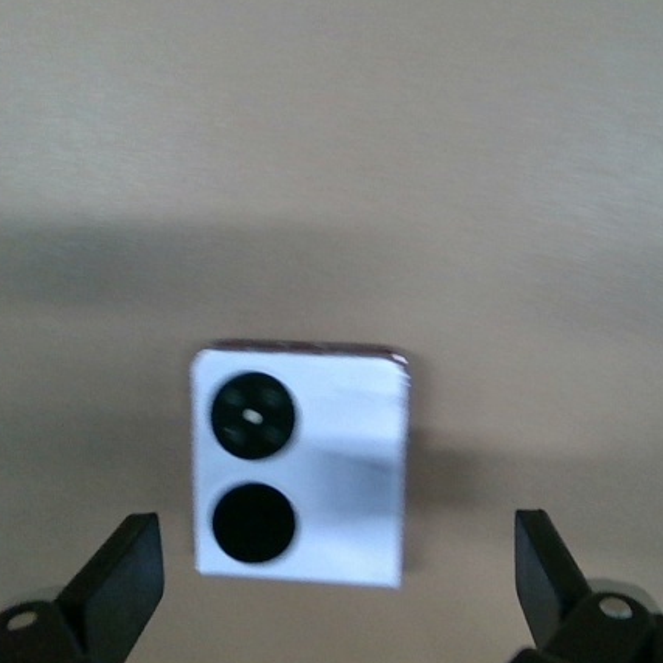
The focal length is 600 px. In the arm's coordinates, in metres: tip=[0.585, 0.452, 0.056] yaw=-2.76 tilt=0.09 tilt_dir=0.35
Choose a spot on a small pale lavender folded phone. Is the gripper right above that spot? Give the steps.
Small pale lavender folded phone: at (300, 465)
Going straight down, the gripper lands at: (357, 461)
Error right in the picture ≈ -0.020 m
Error up in the picture ≈ -0.002 m
Picture right, in the arm's axes = (cos(yaw), sin(yaw)) = (cos(-2.76), sin(-2.76)) = (-0.928, -0.372)
Picture up, in the arm's axes = (-sin(yaw), cos(yaw)) = (0.372, -0.928)
Move = error right · picture right + error up · picture up = -0.020 · (-0.928, -0.372) + (-0.002) · (0.372, -0.928) = (0.018, 0.009) m
Goal = tip + move = (0.585, 0.452) + (0.018, 0.009) = (0.603, 0.461) m
Length of the move = √(0.018² + 0.009²) = 0.02012 m
Lined up (within 0.02 m)? 0.02012 ≥ 0.02, so no
